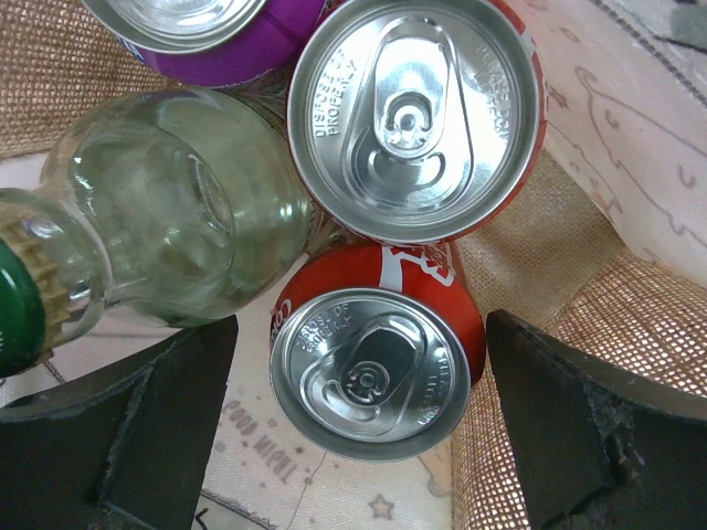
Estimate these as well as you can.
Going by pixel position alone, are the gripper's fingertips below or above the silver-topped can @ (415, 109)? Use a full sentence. The gripper's fingertips appear below the silver-topped can @ (415, 109) in the 2D image.
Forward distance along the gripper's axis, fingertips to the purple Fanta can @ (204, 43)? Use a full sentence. Only counting the approach direction, the purple Fanta can @ (204, 43) is forward of the fingertip plane by 0.7 in.
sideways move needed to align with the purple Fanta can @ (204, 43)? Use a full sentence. In the left-right direction, the purple Fanta can @ (204, 43) is displaced from the claw by 1.4 in left.
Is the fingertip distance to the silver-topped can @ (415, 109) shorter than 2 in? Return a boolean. False
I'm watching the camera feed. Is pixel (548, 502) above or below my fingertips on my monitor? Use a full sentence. In the photo, pixel (548, 502) is below the fingertips.
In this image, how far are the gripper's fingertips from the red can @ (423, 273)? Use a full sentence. The straight-line distance between the gripper tips and the red can @ (423, 273) is 1.7 in.
